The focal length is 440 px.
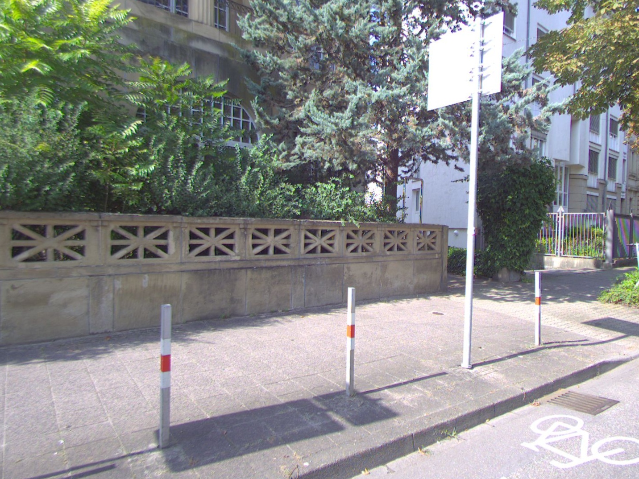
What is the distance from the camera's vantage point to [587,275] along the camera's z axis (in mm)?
12523

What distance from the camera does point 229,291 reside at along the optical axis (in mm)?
6331

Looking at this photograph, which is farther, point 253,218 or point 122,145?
point 253,218

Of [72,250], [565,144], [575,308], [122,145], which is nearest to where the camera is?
[72,250]

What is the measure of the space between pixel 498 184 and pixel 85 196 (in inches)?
346

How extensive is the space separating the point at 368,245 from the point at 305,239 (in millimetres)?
1386

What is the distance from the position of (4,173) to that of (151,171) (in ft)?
5.07

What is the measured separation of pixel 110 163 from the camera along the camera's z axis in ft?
20.5

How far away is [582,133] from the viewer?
26.7 m

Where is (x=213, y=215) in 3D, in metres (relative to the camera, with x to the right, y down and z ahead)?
(-1.54, -0.34, 6.67)

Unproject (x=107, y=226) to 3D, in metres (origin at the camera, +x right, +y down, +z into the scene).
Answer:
(-2.48, -0.15, 5.42)

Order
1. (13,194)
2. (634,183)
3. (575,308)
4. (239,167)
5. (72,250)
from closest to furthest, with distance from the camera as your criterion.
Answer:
1. (13,194)
2. (72,250)
3. (239,167)
4. (575,308)
5. (634,183)

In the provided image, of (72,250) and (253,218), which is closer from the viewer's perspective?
(72,250)

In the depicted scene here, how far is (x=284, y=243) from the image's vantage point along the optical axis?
7160mm

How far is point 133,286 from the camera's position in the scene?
5597 millimetres

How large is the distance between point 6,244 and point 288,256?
136 inches

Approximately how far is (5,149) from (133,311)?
83.8 inches

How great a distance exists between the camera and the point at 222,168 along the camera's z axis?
24.9ft

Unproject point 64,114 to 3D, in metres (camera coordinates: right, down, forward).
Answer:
(-3.53, -1.67, 6.47)

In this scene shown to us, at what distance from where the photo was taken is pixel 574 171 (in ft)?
91.1

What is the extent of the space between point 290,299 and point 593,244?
1795cm

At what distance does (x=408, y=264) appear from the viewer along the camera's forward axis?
28.4 ft

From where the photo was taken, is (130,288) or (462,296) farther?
(462,296)
